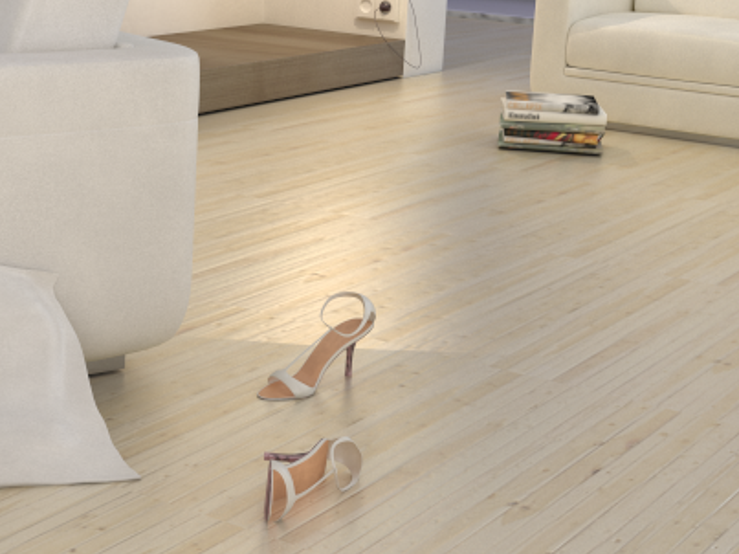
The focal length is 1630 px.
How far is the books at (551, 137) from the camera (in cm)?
529.3
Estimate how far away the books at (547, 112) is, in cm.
528.8
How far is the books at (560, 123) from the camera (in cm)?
529.5
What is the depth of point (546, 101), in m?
5.271
